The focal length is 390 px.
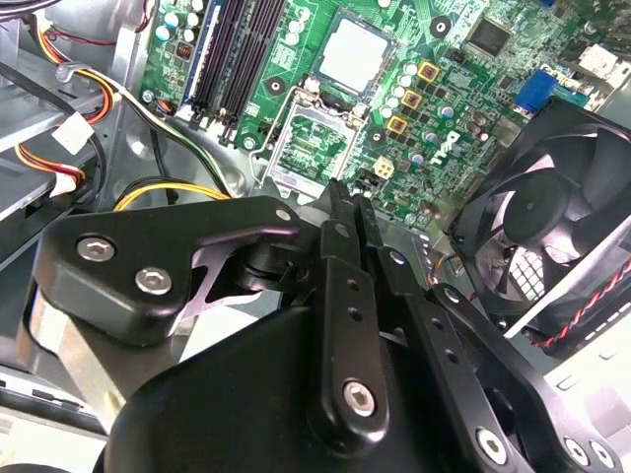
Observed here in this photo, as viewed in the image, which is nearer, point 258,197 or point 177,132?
point 258,197

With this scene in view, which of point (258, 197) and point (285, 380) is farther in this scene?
point (258, 197)

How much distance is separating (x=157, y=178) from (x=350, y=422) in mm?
233

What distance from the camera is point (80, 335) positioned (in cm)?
7.0

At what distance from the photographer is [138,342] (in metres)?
0.07

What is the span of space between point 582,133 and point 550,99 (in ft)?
0.09

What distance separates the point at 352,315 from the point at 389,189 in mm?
212

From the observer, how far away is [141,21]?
9.45 inches

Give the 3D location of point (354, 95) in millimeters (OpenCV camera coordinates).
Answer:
(26, -88, 249)

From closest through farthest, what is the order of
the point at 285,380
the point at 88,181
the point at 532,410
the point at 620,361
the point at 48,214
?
the point at 285,380, the point at 532,410, the point at 620,361, the point at 48,214, the point at 88,181

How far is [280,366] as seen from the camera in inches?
2.86

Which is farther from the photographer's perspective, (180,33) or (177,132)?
(177,132)

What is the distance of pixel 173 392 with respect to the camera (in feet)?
0.19

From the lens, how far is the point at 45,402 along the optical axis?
0.614ft

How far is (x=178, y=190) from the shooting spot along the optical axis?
0.30m

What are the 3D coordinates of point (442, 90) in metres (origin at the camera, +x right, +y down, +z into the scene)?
(0.082, -0.092, 0.248)

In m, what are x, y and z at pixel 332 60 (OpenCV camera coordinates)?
(0.011, -0.105, 0.236)

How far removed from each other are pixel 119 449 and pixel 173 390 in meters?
0.01

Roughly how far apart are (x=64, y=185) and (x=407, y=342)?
225 millimetres

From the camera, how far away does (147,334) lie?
7.2 centimetres

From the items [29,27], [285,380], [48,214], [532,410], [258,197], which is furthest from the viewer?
[48,214]

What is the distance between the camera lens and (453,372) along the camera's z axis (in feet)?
0.27

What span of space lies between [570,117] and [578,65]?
0.192 feet
